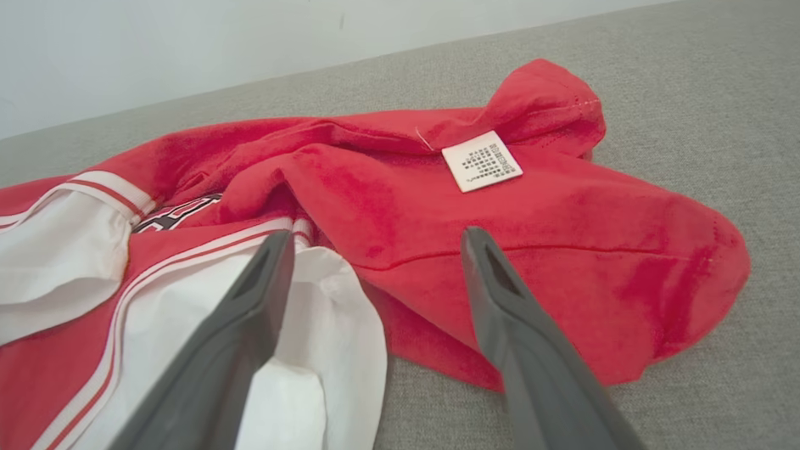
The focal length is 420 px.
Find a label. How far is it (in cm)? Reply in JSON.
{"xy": [480, 161], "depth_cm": 18.4}
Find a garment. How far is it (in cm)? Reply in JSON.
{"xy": [36, 255], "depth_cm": 19.6}
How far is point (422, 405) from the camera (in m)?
0.155
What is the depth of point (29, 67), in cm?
61.6
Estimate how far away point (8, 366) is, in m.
0.185
